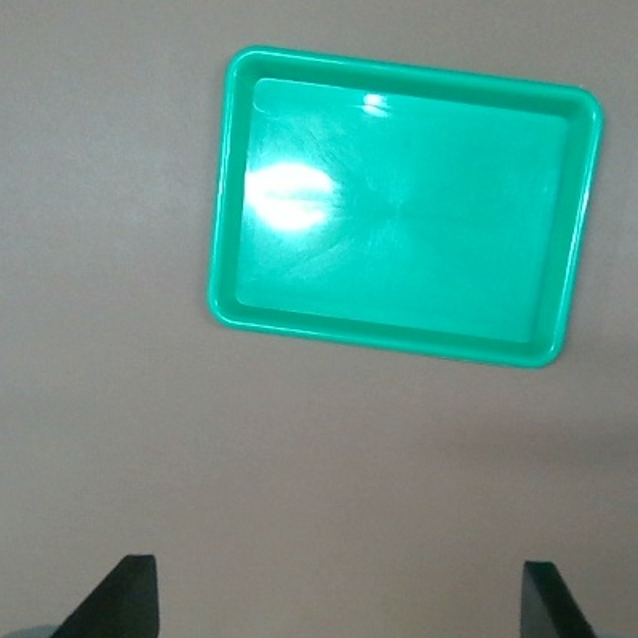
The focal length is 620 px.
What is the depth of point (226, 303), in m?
0.593
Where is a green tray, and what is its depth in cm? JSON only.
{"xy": [400, 208], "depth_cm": 58.5}
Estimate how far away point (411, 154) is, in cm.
57.6
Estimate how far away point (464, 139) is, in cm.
57.2
